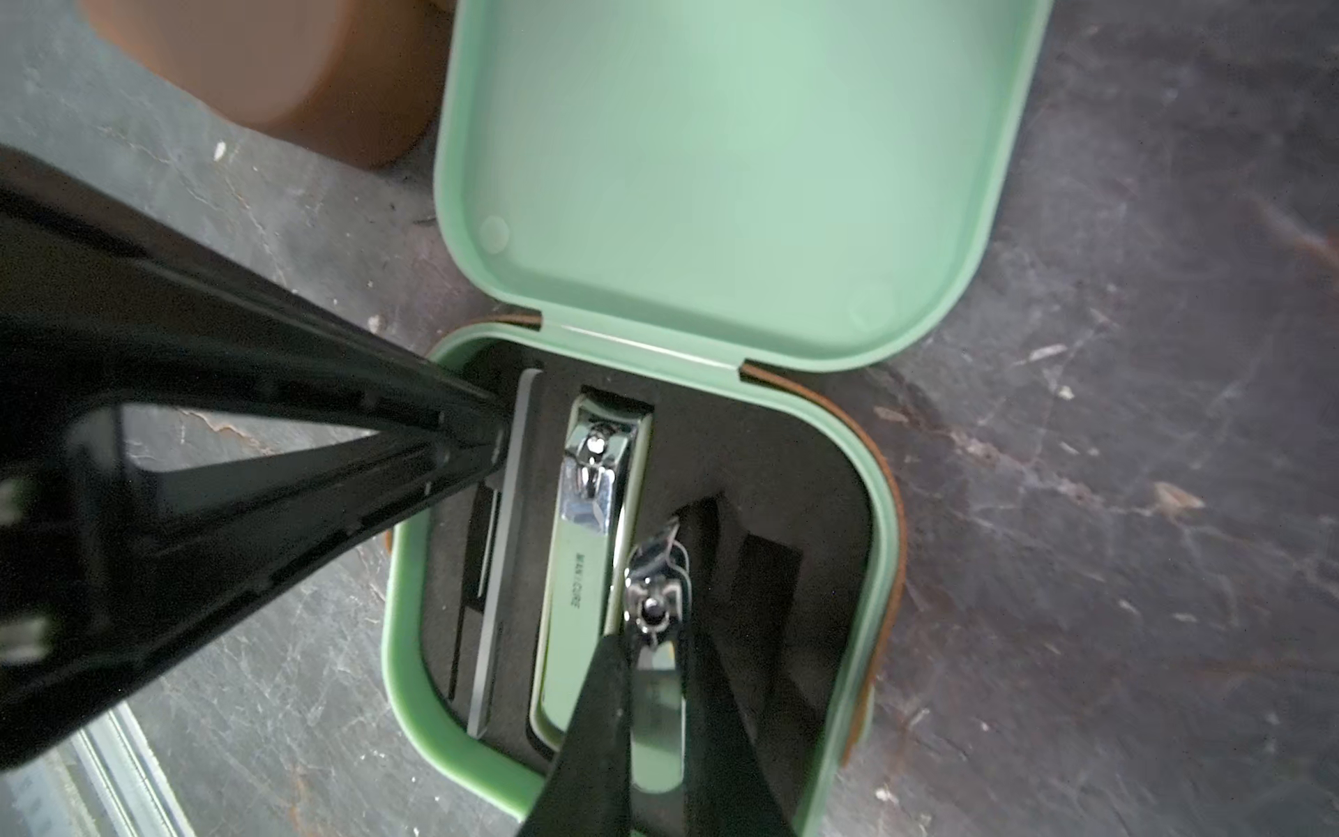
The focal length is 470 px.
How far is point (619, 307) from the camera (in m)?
0.106
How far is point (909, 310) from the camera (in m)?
0.090
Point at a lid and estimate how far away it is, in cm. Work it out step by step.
Location: (718, 172)
Edges: (436, 185), (1000, 185)
Span in pixels = 1000 − 436 = 564 px
Physical span ≈ 11.6 cm
Distance from the camera = focal length × physical span / span in pixels = 470 × 11.6 / 564 = 9.7 cm
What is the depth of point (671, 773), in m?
0.089
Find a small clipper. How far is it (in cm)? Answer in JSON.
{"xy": [607, 431], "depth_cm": 10.0}
